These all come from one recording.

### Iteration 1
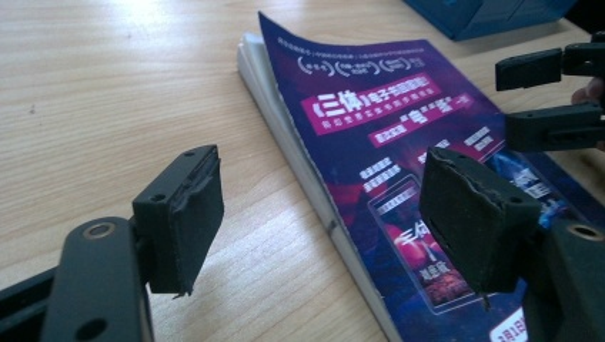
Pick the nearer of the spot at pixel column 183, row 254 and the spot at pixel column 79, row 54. spot at pixel column 183, row 254

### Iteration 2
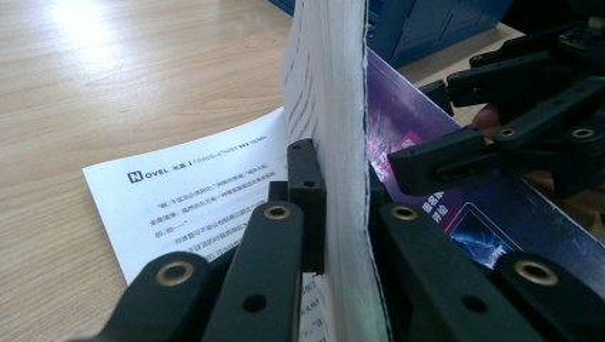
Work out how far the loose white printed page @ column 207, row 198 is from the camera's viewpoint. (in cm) 15.9

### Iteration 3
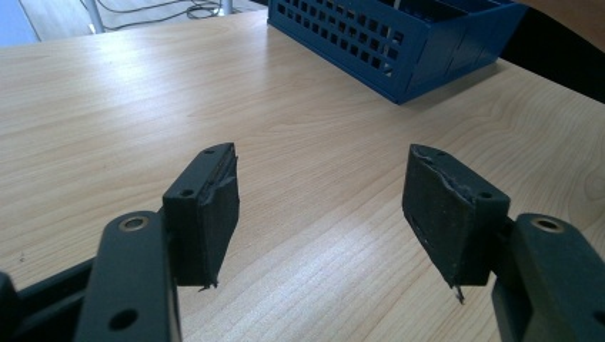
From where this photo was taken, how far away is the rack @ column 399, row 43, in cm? 32.6
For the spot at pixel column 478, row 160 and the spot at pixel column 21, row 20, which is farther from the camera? spot at pixel column 21, row 20
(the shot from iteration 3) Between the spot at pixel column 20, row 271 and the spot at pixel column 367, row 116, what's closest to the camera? spot at pixel column 20, row 271
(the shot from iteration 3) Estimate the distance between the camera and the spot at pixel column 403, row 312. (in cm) 18.5
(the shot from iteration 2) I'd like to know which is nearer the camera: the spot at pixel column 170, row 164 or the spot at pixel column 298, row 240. spot at pixel column 298, row 240
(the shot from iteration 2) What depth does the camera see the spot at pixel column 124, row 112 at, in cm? 19.2
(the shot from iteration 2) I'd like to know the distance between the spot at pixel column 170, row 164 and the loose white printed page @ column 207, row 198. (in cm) 3.0
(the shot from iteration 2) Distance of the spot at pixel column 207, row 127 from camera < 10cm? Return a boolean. false
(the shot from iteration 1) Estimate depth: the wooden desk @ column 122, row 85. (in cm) 17.8
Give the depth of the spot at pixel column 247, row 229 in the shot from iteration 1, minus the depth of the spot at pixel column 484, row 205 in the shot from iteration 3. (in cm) 7.4
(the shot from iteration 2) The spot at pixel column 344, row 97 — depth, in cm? 7.5
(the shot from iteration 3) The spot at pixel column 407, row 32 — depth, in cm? 30.9
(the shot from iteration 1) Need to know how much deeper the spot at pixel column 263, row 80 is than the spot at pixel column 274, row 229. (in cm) 2.8
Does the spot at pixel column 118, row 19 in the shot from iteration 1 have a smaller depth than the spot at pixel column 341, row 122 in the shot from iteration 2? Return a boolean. false
